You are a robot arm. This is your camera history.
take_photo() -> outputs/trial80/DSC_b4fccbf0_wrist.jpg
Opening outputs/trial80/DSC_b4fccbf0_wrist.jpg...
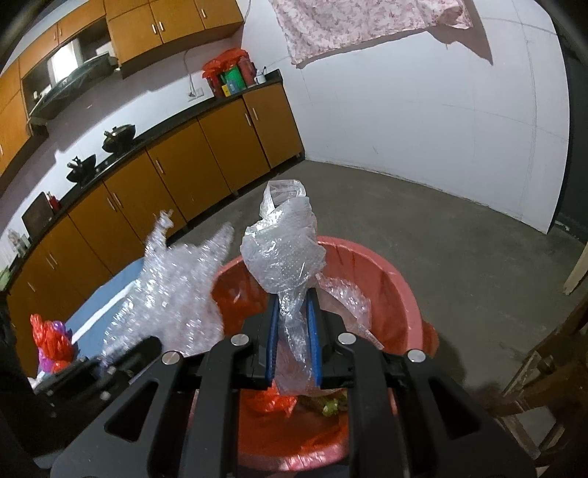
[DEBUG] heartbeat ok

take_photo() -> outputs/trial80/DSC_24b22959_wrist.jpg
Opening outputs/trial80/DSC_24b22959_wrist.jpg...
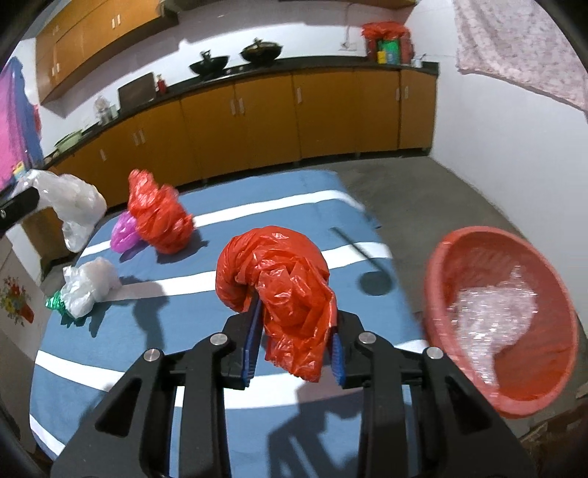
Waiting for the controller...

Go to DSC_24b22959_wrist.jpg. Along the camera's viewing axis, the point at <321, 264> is eleven centimetres out.
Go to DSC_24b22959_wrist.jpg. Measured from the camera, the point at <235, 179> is one hundred sixty-three centimetres away.
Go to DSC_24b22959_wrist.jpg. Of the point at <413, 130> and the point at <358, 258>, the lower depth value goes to the point at <358, 258>.
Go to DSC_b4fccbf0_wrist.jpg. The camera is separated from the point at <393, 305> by twenty-one centimetres.
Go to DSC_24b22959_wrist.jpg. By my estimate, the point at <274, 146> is one hundred forty-eight centimetres from the camera.
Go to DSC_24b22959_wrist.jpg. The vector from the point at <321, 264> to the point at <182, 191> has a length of one hundred seventy-eight centimetres.
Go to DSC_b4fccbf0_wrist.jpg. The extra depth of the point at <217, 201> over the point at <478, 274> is one hundred one centimetres.
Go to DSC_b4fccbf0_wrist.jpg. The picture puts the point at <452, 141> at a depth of eighty-two centimetres.
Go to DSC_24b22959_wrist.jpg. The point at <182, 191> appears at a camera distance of one hundred sixty centimetres.
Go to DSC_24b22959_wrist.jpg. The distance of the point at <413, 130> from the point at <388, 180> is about fifty-nine centimetres.
